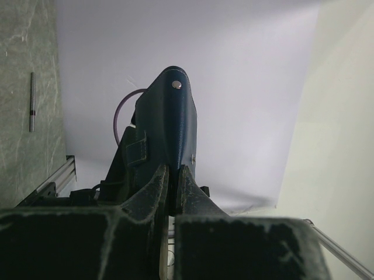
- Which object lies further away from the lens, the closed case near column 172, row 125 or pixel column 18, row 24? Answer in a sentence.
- It's pixel column 18, row 24.
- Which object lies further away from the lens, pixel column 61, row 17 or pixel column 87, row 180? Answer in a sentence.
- It's pixel column 87, row 180.
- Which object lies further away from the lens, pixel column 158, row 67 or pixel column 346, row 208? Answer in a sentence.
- It's pixel column 346, row 208.
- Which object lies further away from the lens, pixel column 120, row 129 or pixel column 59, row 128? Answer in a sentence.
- It's pixel column 120, row 129.
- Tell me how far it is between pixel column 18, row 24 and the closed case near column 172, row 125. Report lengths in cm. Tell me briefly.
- Looks like 48.1 centimeters.
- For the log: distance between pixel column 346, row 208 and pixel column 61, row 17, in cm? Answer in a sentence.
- My estimate is 146.1 centimeters.
